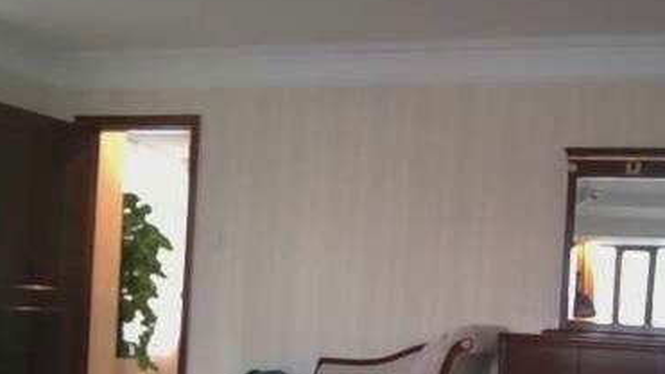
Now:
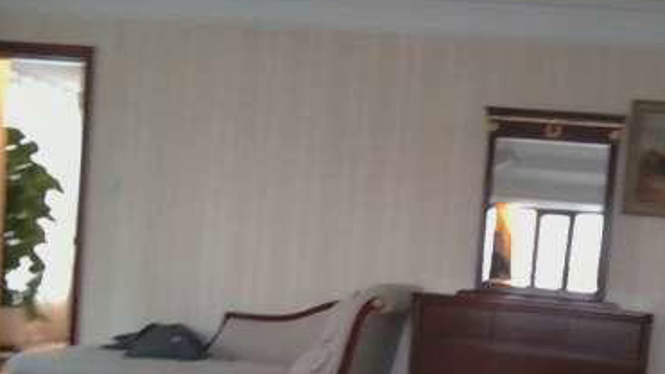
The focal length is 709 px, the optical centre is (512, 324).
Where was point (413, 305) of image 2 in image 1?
[499, 345]
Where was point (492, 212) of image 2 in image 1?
[574, 251]
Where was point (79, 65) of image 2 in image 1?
[186, 132]
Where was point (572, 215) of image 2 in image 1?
[654, 250]
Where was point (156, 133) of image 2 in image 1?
[255, 191]
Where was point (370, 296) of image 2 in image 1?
[458, 337]
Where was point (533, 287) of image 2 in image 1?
[617, 324]
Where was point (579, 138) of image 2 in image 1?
[660, 174]
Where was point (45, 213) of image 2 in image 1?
[157, 270]
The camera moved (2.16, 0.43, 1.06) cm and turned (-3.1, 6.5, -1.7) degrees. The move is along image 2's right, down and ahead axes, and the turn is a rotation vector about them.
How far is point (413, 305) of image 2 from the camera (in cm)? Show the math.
Match in image 1: (499, 345)
Lens distortion: small
With the camera's turn undone = (499, 345) rotated by (3.1, -6.5, 1.7) degrees = (418, 305)
Parallax in x = 418 - 413 = 5 px, too small to triangulate
Depth: about 336.5 cm
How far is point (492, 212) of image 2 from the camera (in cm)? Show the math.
Match in image 1: (574, 251)
Lens distortion: small
With the camera's turn undone = (574, 251) rotated by (3.1, -6.5, 1.7) degrees = (496, 213)
Parallax in x = 496 - 492 = 4 px, too small to triangulate
Depth: about 370.3 cm
